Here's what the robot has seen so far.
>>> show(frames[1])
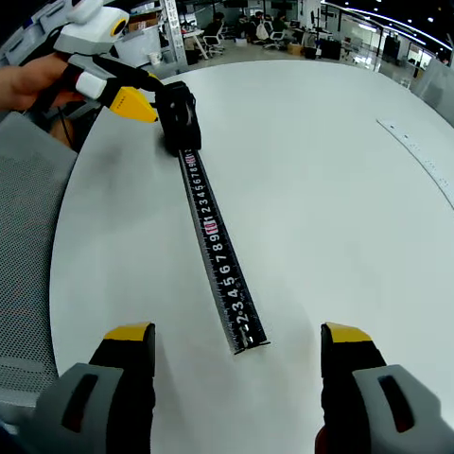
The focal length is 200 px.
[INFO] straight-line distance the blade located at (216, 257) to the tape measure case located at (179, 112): 0.172 meters
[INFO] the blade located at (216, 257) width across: 0.025 meters
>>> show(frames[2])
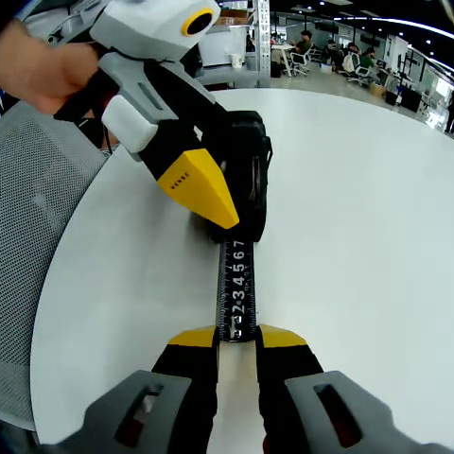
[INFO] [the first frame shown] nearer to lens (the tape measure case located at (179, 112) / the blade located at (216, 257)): the blade
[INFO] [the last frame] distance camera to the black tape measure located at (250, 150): 0.119 meters
